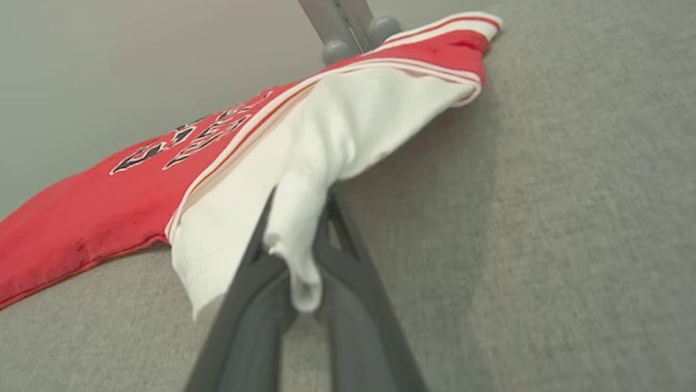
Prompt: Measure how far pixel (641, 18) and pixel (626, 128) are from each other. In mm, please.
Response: Approximately 68 mm.

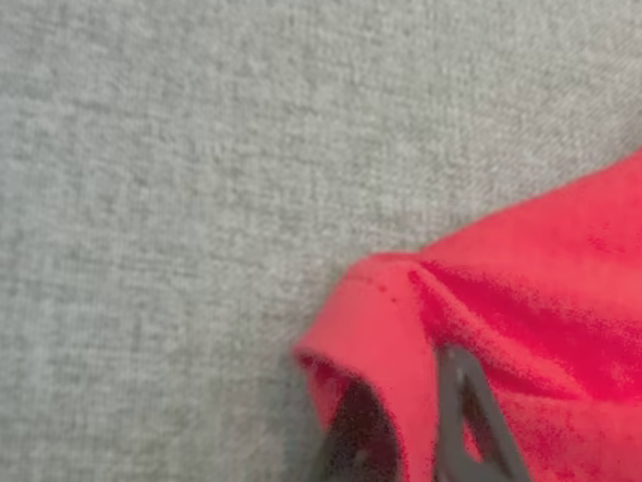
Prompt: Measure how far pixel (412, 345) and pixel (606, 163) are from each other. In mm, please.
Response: Approximately 54 mm.

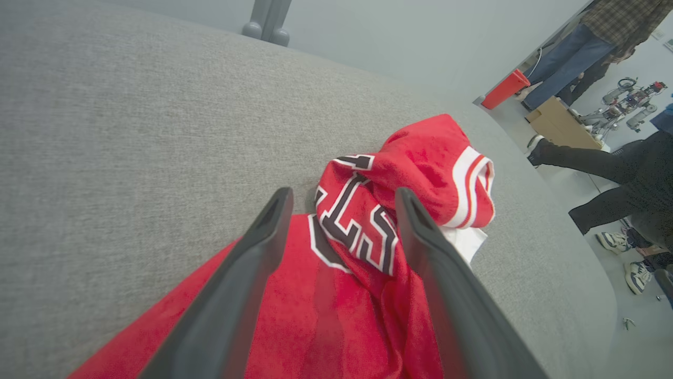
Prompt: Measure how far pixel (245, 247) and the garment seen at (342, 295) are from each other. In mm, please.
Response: Approximately 79 mm.

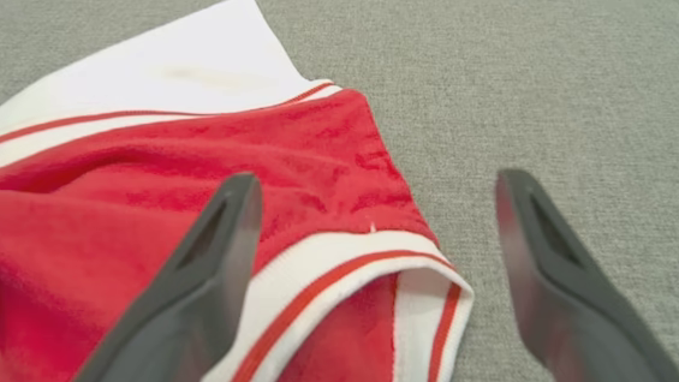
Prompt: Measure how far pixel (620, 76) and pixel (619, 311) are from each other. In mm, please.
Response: Approximately 226 mm.

